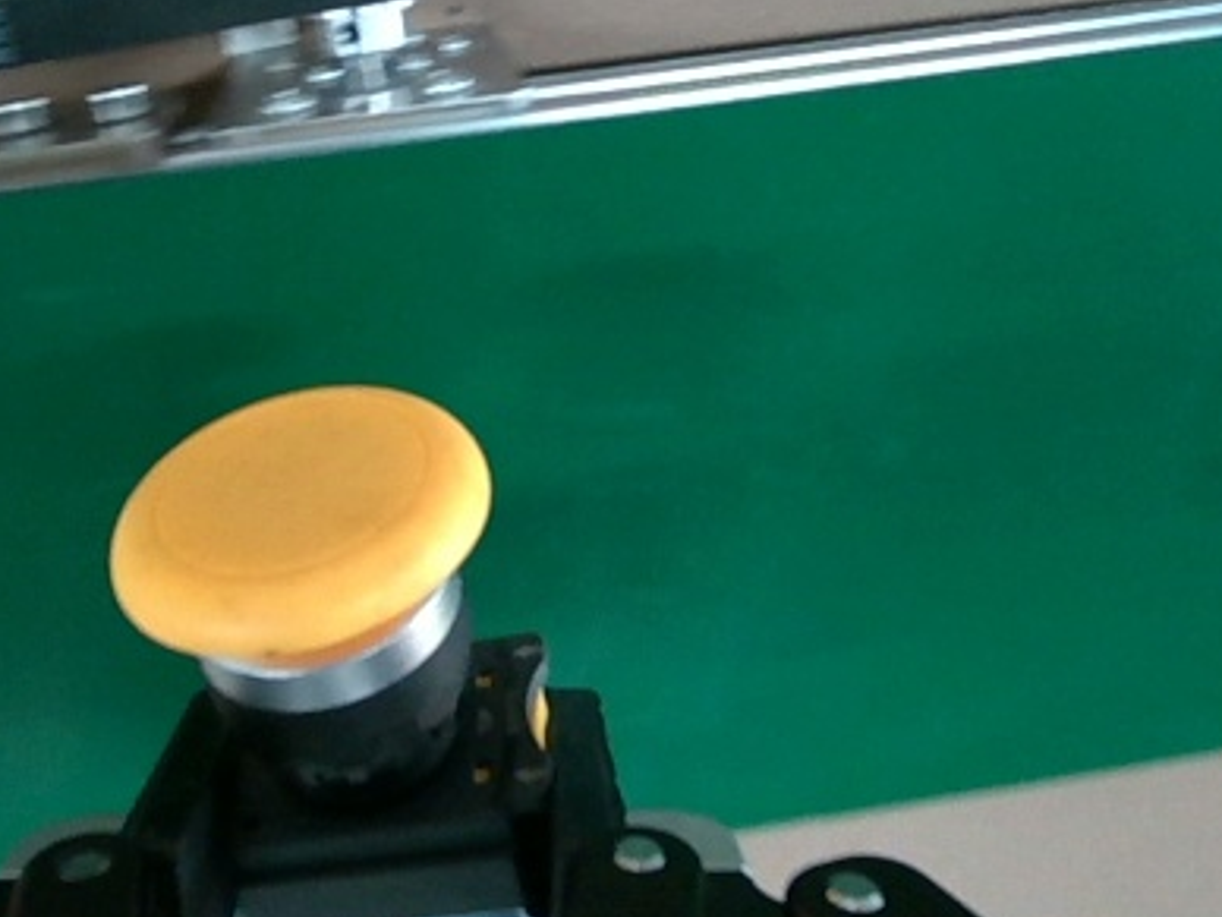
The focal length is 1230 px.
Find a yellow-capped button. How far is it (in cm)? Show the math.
Location: (307, 521)
Edges: (130, 614), (474, 442)
Size in the image = √((474 − 130)² + (614 − 442)²) = 385 px
True size ≈ 4.2 cm
Distance from the camera = focal length × true size ÷ size in the image = 1230 × 4.2 ÷ 385 = 13.4 cm
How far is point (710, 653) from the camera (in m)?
0.220
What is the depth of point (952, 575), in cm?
21.9
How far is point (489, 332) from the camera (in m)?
0.193
